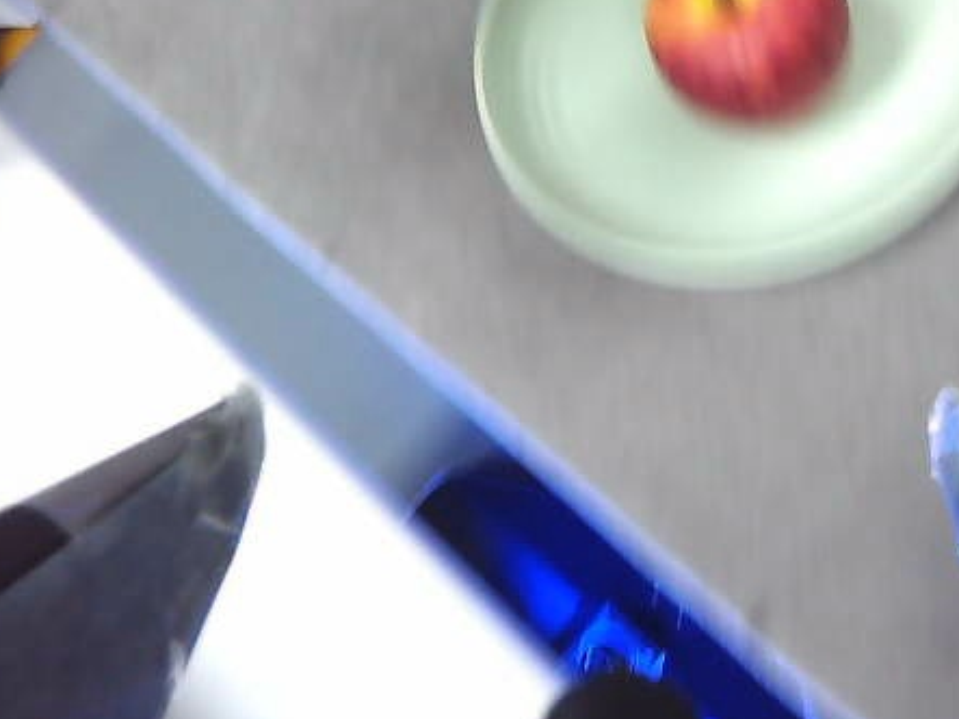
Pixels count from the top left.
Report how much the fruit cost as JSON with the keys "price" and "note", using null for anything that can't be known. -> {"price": null, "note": "The photo doesn't show what the fruit cost, so I can't tell."}
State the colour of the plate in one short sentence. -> The plate is pale green.
The plate seen at (589, 146) closer than 120 millimeters to the fingertips? Reply YES or NO. -> NO
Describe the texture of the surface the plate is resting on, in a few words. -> faint, fine streaks
